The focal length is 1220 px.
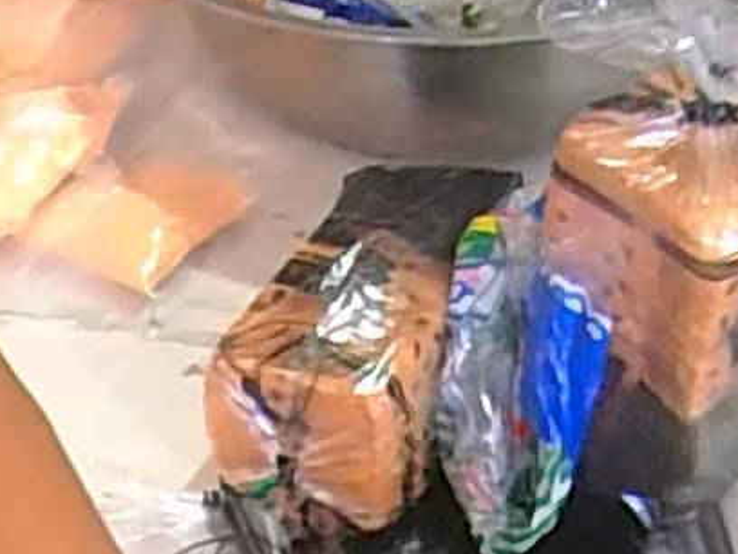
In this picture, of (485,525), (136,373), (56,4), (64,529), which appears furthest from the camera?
(56,4)

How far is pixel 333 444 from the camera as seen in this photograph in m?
0.645

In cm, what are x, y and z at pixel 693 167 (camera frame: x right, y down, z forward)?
(15.2, -5.1, 57.7)

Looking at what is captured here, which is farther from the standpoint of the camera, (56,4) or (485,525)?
(56,4)

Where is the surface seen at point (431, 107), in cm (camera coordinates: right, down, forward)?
(4.8, -13.0, 93.8)

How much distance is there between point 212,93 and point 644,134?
1.643ft

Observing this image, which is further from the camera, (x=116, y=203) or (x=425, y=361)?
(x=116, y=203)

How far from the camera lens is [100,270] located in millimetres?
875

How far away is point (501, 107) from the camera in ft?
3.007

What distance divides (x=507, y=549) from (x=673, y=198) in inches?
8.34

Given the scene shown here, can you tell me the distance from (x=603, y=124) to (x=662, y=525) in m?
0.238

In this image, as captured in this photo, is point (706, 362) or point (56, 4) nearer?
point (706, 362)

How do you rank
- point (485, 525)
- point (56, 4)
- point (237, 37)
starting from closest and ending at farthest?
point (485, 525)
point (237, 37)
point (56, 4)

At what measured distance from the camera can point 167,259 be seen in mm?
854

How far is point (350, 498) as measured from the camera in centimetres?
66.5

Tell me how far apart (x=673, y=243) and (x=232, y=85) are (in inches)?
20.11

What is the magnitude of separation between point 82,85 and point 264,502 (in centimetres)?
47.5

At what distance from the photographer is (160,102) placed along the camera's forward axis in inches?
40.64

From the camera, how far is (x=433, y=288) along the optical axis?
0.688 meters

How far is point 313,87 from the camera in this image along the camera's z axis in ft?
3.128

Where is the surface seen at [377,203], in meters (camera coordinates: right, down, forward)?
(0.005, -0.046, 0.768)

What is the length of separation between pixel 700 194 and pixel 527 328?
5.03 inches

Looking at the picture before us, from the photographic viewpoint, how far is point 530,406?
25.59 inches
